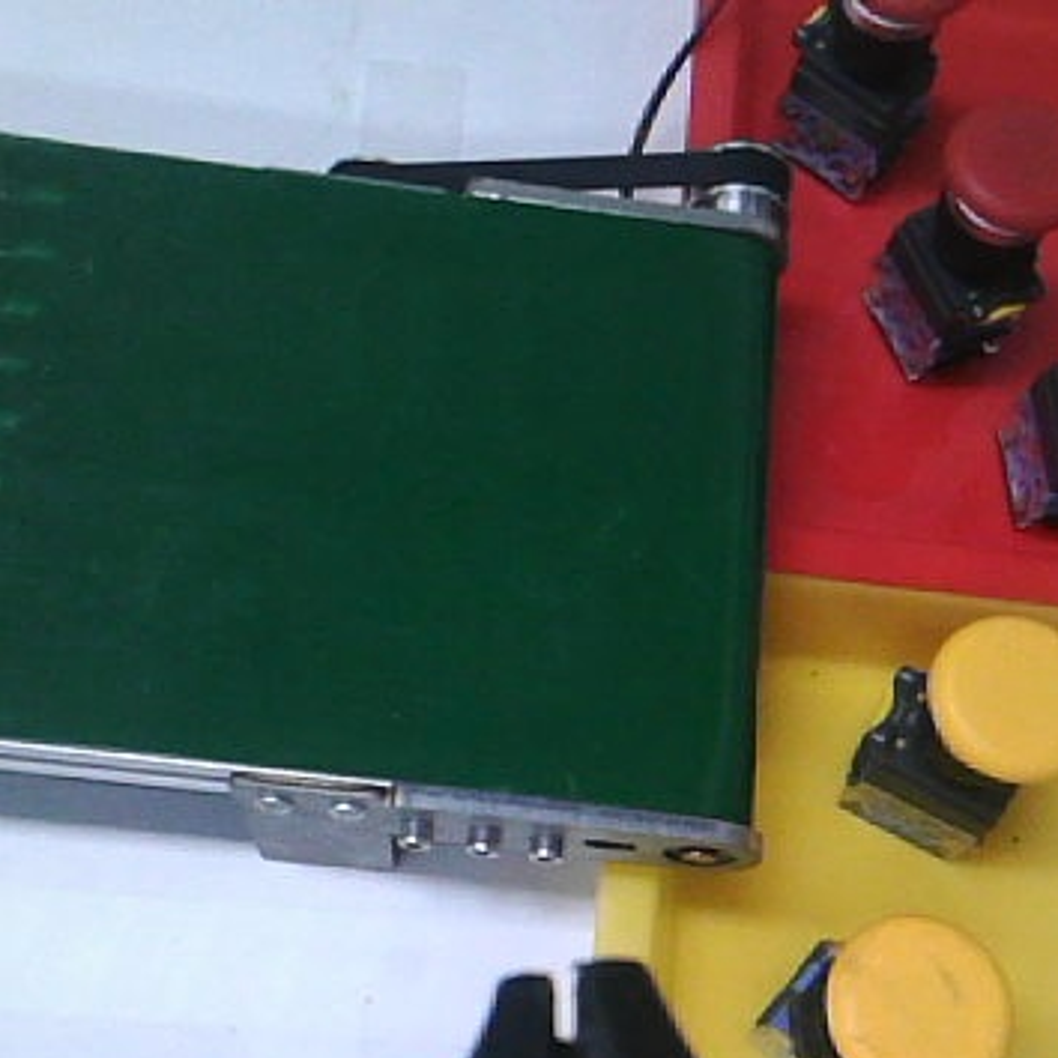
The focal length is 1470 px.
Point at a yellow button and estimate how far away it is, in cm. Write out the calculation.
Location: (1011, 688)
Opposite edges: (1016, 617), (1016, 781)
Size in the image = 781 - 617 = 164 px
Real size ≈ 3.7 cm
Distance from the camera = focal length × real size / size in the image = 1470 × 3.7 / 164 = 33.2 cm
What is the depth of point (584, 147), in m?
0.450
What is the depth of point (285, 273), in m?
0.344
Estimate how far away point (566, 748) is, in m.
0.314
